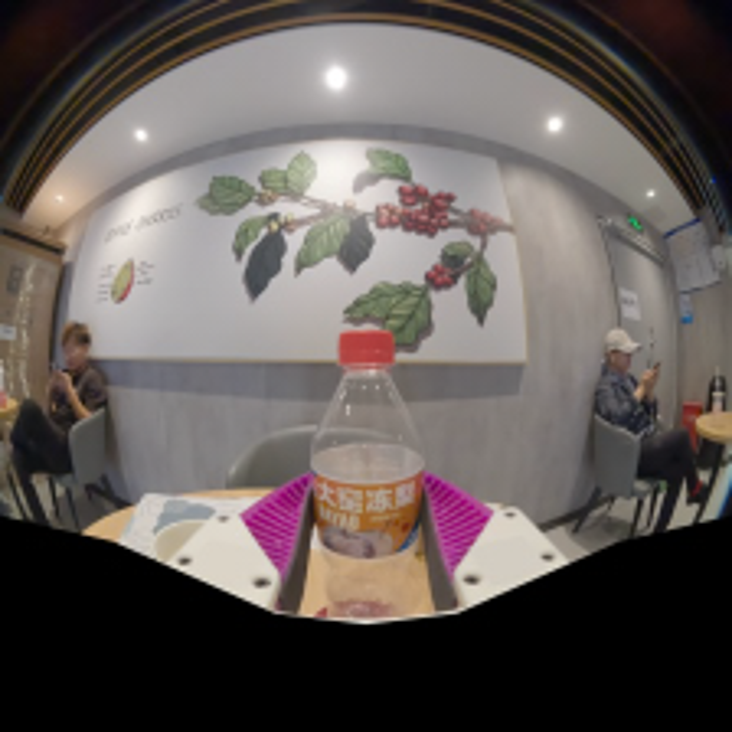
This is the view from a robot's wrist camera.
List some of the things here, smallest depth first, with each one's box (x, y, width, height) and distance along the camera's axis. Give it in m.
1. white bowl: [154, 520, 52, 42]; 0.163 m
2. gray chair: [225, 425, 161, 62]; 0.945 m
3. coffee plant wall picture: [72, 141, 454, 222]; 1.173 m

